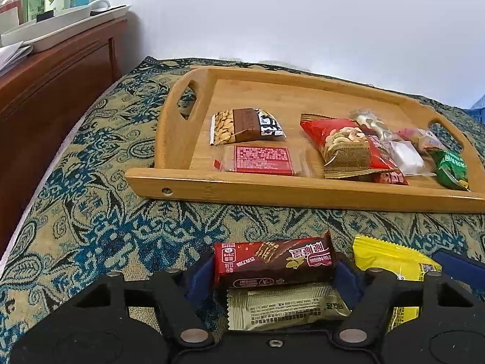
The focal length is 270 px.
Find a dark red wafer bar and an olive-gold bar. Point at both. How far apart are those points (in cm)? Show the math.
Dark red wafer bar: at (273, 259), depth ≈ 13.1 cm
Olive-gold bar: at (287, 308), depth ≈ 13.9 cm
Offset across the image ≈ 3.1 cm
Depth offset = 13.9 − 13.1 = 0.8 cm
Total distance = √(offset across the image² + depth offset²) = √(3.1² + 0.8²) = 3.2 cm
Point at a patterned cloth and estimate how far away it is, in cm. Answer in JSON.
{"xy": [95, 217], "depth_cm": 17.8}
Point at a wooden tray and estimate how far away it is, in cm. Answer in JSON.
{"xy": [312, 195], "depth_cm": 19.7}
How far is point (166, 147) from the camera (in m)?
0.20
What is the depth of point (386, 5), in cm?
45.6
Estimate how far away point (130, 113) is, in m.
0.30
